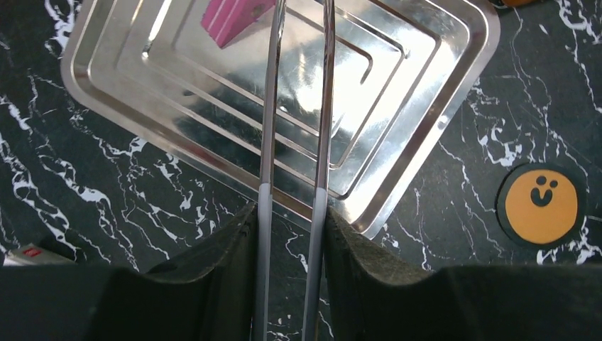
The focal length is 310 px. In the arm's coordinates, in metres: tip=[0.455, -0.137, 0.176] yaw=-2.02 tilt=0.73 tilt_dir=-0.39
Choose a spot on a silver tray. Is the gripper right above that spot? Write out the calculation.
Silver tray: at (426, 135)
Where the gripper would land: (301, 167)
Offset right in the image ≈ 0.116 m
Offset up in the image ≈ 0.033 m
Image right, in the arm's axes = (cos(yaw), sin(yaw)) = (cos(-2.02), sin(-2.02)) = (-0.434, -0.901)
Image up, in the arm's axes = (-sin(yaw), cos(yaw)) = (0.901, -0.434)
Move = offset right × image right + offset up × image up = 0.116 × (-0.434, -0.901) + 0.033 × (0.901, -0.434) = (-0.021, -0.119) m
Target = tip + move = (0.455, -0.137) + (-0.021, -0.119) = (0.434, -0.256) m
Distance to move = √((-0.021)² + (-0.119)²) = 0.121 m
Lined up (within 0.02 m)? 0.121 ≥ 0.02, so no
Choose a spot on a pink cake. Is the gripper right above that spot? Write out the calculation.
Pink cake: at (234, 15)
Where the gripper would land: (301, 167)
Offset right in the image ≈ -0.062 m
Offset up in the image ≈ 0.141 m
Image right, in the arm's axes = (cos(yaw), sin(yaw)) = (cos(-2.02), sin(-2.02)) = (-0.434, -0.901)
Image up, in the arm's axes = (-sin(yaw), cos(yaw)) = (0.901, -0.434)
Move = offset right × image right + offset up × image up = -0.062 × (-0.434, -0.901) + 0.141 × (0.901, -0.434) = (0.154, -0.005) m
Target = tip + move = (0.455, -0.137) + (0.154, -0.005) = (0.609, -0.142) m
Distance to move = √(0.154² + (-0.005)²) = 0.154 m
Lined up (within 0.02 m)? 0.154 ≥ 0.02, so no
